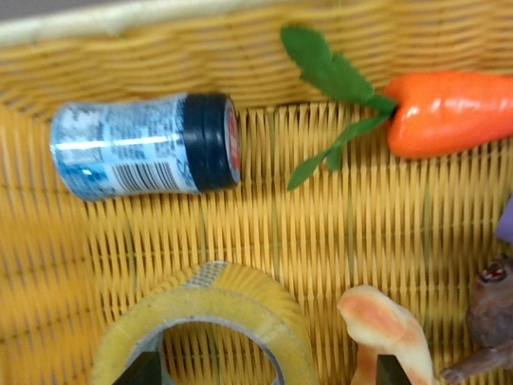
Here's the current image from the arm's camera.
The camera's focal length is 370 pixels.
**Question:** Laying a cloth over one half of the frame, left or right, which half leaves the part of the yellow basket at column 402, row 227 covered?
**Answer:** right

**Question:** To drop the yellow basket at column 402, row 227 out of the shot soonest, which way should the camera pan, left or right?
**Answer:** left

